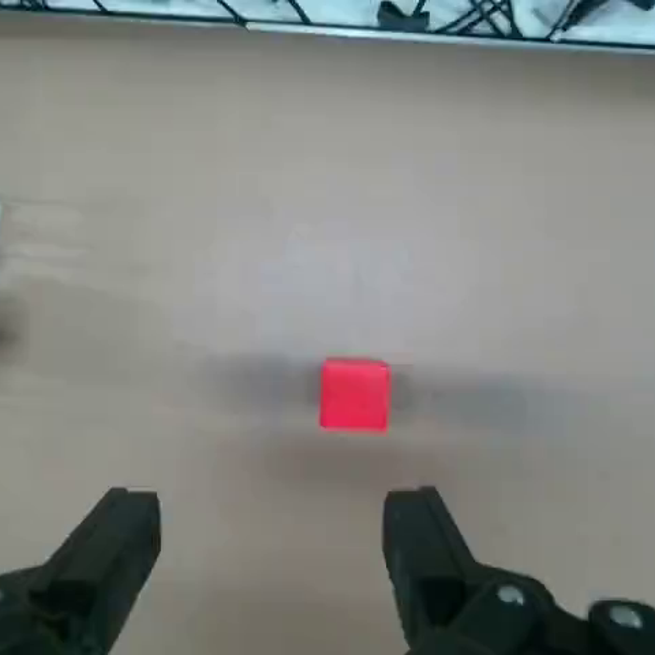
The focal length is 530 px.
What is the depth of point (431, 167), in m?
0.484
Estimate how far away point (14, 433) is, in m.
0.514
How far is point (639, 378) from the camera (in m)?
0.477
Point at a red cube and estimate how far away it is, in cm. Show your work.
Pixel: (355, 395)
Edges: (354, 432), (357, 360)
Apparent span = sqrt((357 - 354)^2 + (432 - 360)^2) = 72 px
True span ≈ 5.3 cm
Distance = focal length * true span / apparent span = 530 * 5.3 / 72 = 39.0 cm
